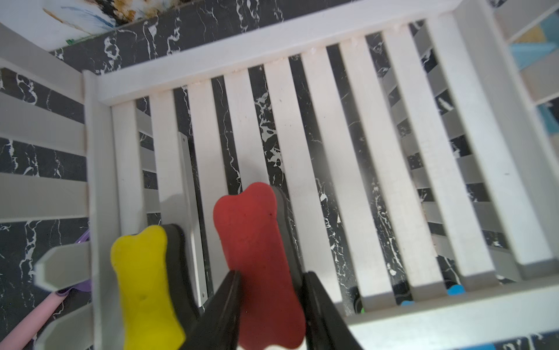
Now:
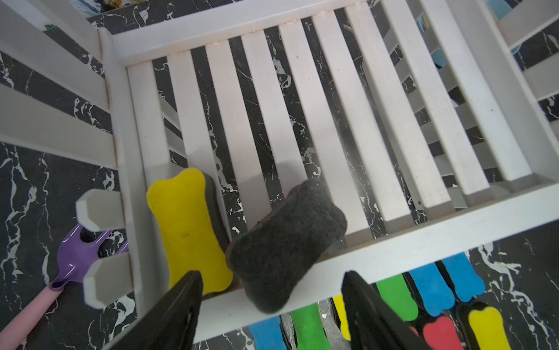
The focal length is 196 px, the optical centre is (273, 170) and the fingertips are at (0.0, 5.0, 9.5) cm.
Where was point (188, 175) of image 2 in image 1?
[151, 233]
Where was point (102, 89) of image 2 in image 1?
[80, 137]
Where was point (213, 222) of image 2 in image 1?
[172, 286]
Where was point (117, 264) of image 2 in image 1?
[75, 321]
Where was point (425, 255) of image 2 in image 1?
[404, 347]
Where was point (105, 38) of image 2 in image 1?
[88, 82]
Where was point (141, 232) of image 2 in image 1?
[105, 287]
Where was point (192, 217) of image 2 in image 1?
[151, 279]
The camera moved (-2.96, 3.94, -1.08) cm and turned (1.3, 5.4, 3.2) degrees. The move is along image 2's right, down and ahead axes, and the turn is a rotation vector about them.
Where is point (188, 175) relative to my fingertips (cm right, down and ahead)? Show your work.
Same point in image 1: (151, 233)
Lens distortion: small
With the camera's turn undone = (151, 233) rotated by (-1.3, -5.4, -3.2) degrees = (127, 250)
Parallax in y = 250 - 175 = 75 px
Pixels from centre = 250 - 170 = 80 px
Depth = (focal length × move down - pixels from centre × move ahead) / parallax = (196 × 3.94 - 80 × (-1.08)) / 75 = (772.24 - (-86.4)) / 75 = 858.64 / 75 = 11.4 cm
Right of the camera = (x - centre x) × depth / focal length = (188 - 273) × 11.4 / 196 = -4.9 cm
Down from the camera = (y - centre y) × depth / focal length = (175 - 170) × 11.4 / 196 = 0.3 cm
Offset = (right, down, depth) - fingertips = (-4.9, 0.3, 11.4) - (0.0, 5.0, 9.5) = (-4.9, -4.7, 1.9) cm
Would closing now pinch that exact spot? no
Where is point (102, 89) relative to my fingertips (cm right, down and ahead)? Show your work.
Same point in image 1: (80, 137)
Lens distortion: small
With the camera's turn undone = (80, 137) rotated by (-1.3, -5.4, -3.2) degrees = (39, 151)
Parallax in x = 39 - 102 = -63 px
Pixels from centre = 39 - 273 = -234 px
Depth = (focal length × move right - pixels from centre × move ahead) / parallax = (196 × (-2.96) - (-234) × (-1.08)) / (-63) = (-580.16 - 252.72) / (-63) = -832.88 / (-63) = 13.2 cm
Right of the camera ≈ -11.6 cm
Down from the camera ≈ -5.1 cm
Offset = (right, down, depth) - fingertips = (-11.6, -5.1, 13.2) - (0.0, 5.0, 9.5) = (-11.6, -10.1, 3.7) cm
Would closing now pinch that exact spot? no
